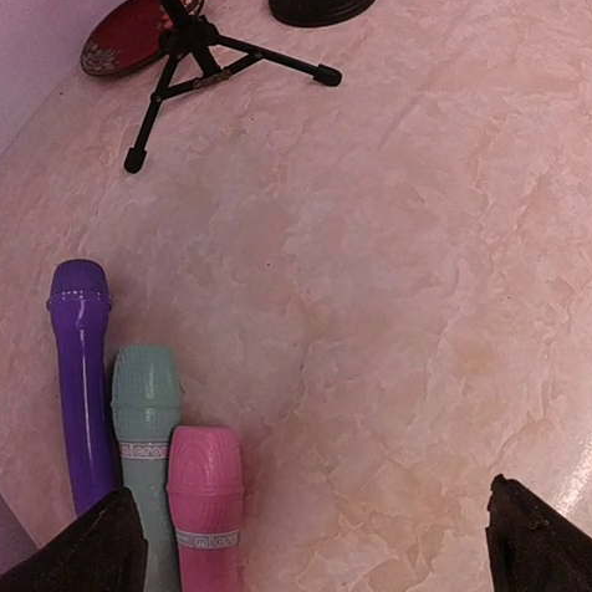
Q1. Suppose the pink microphone gets bumped rightward in the photo. Does that move it toward the centre? Return JSON.
A1. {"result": "yes"}

Q2. Would the centre of the photo get closer to the pink microphone if the pink microphone were nudged slightly leftward? Return JSON.
A2. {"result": "no"}

